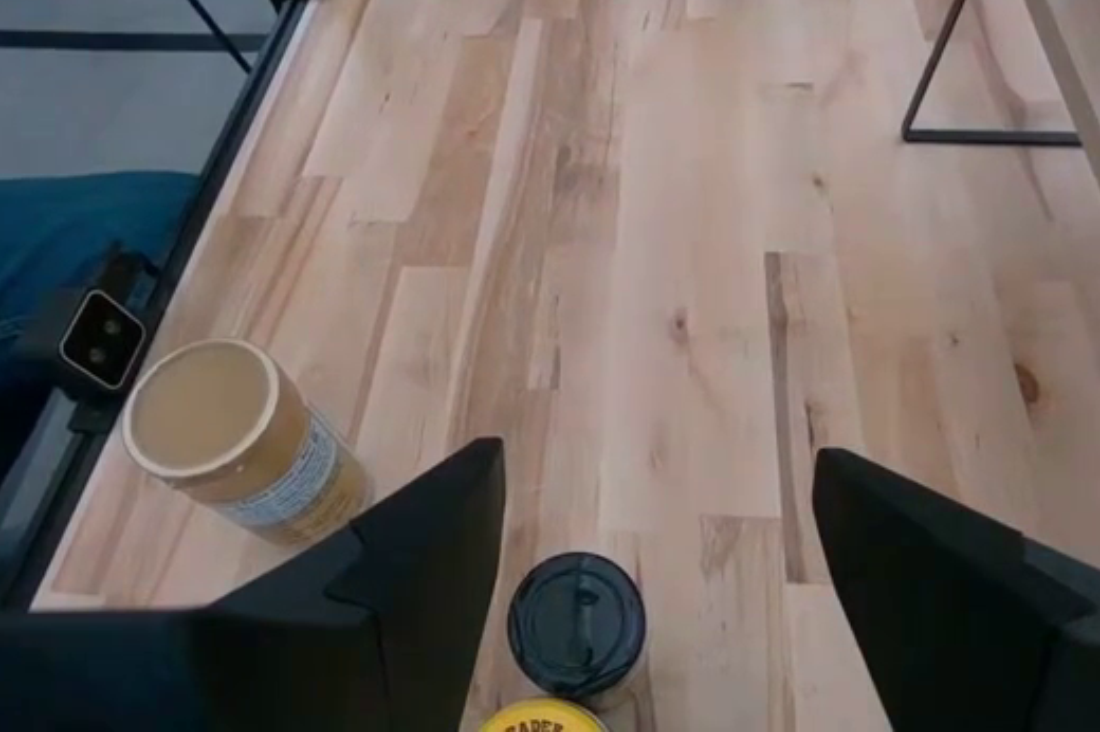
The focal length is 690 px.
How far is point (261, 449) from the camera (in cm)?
25.2
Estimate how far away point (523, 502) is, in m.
0.35
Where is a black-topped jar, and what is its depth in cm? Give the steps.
Location: (576, 614)
Edge pixels: (513, 603), (644, 649)
Size in the image = √((644 − 513)² + (649 − 603)²) = 139 px
True size ≈ 4.4 cm
Distance from the camera = focal length × true size / size in the image = 690 × 4.4 / 139 = 21.8 cm
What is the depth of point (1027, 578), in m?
0.07
